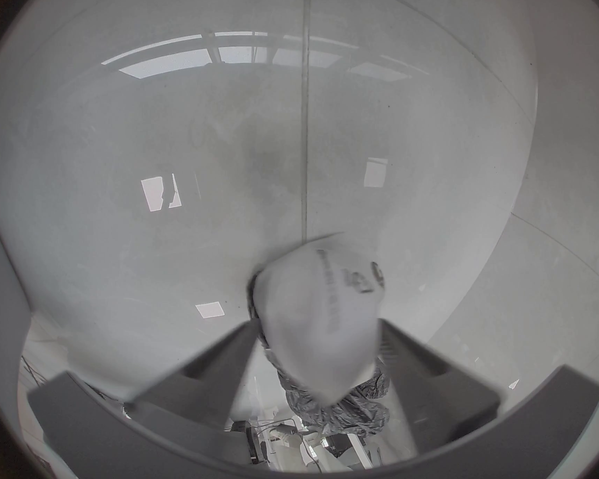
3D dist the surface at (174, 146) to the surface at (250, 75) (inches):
2
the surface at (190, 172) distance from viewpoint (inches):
3
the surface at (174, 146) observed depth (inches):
3
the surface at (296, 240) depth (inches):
5
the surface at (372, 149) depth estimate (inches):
4
